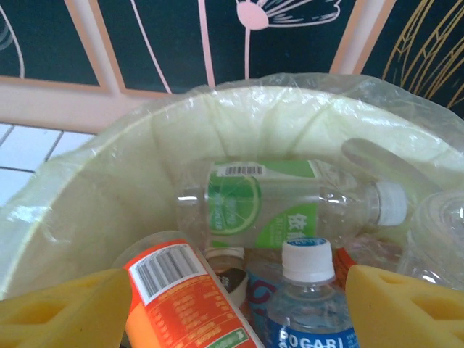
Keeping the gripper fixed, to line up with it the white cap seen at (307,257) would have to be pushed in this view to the left.
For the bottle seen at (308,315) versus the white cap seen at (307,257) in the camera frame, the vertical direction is down.
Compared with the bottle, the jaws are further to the left in the image.
